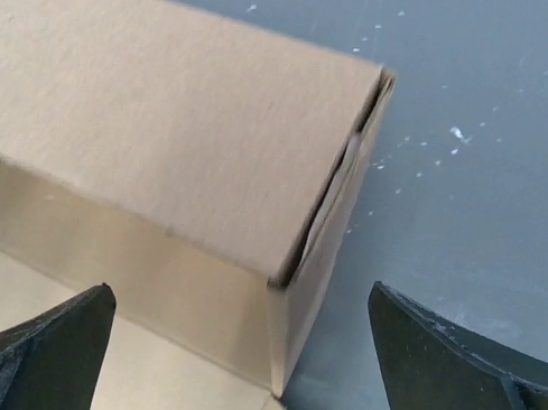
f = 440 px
The camera depth at the spot at pixel 467,206 is 26.0 centimetres.
The camera's distance to the spot at pixel 250,337 comes out to 25.2 centimetres.
The distance between the lens and the spot at pixel 122,389 is 25.0 centimetres.
The picture puts the spot at pixel 221,243 at a depth of 9.2 centimetres.
